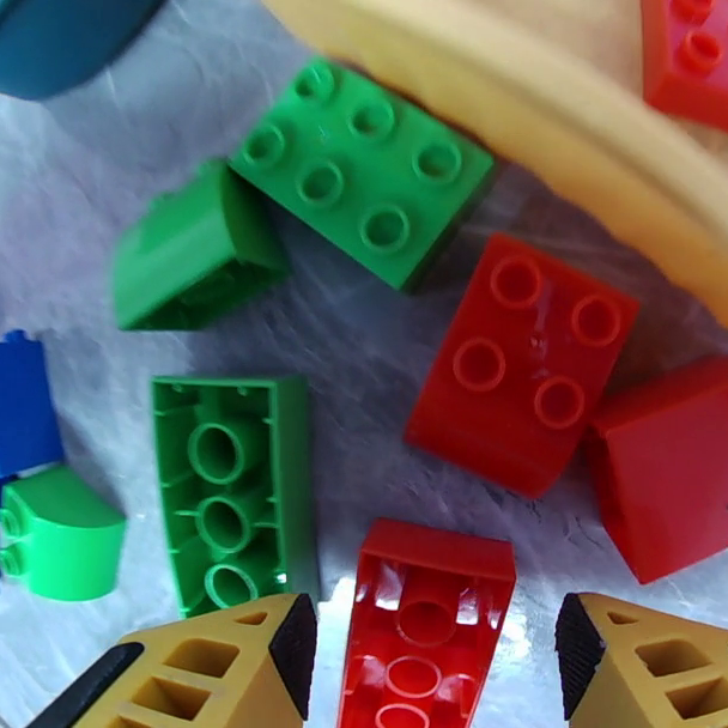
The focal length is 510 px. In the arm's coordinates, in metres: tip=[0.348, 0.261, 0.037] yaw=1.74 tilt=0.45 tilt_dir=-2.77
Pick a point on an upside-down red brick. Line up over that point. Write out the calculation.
Upside-down red brick: at (424, 622)
Where the gripper would land: (444, 613)
Error right in the picture ≈ -0.005 m
Error up in the picture ≈ -0.003 m
Picture right, in the arm's axes = (cos(yaw), sin(yaw)) = (cos(1.74), sin(1.74)) = (-0.168, 0.986)
Picture up, in the arm's axes = (-sin(yaw), cos(yaw)) = (-0.986, -0.168)
Move = error right × picture right + error up × picture up = -0.005 × (-0.168, 0.986) + (-0.003) × (-0.986, -0.168) = (0.004, -0.004) m
Goal = tip + move = (0.348, 0.261) + (0.004, -0.004) = (0.352, 0.257) m
Distance to move = √(0.004² + (-0.004)²) = 0.006 m
Already lined up (within 0.02 m)? 0.006 < 0.02, so yes
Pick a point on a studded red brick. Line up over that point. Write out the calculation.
Studded red brick: at (522, 359)
Where the gripper would land: (444, 613)
Error right in the picture ≈ 0.014 m
Error up in the picture ≈ 0.050 m
Picture right, in the arm's axes = (cos(yaw), sin(yaw)) = (cos(1.74), sin(1.74)) = (-0.168, 0.986)
Picture up, in the arm's axes = (-sin(yaw), cos(yaw)) = (-0.986, -0.168)
Move = error right × picture right + error up × picture up = 0.014 × (-0.168, 0.986) + 0.050 × (-0.986, -0.168) = (-0.052, 0.005) m
Goal = tip + move = (0.348, 0.261) + (-0.052, 0.005) = (0.296, 0.266) m
Distance to move = √((-0.052)² + 0.005²) = 0.052 m
Already lined up (within 0.02 m)? 0.052 ≥ 0.02, so no
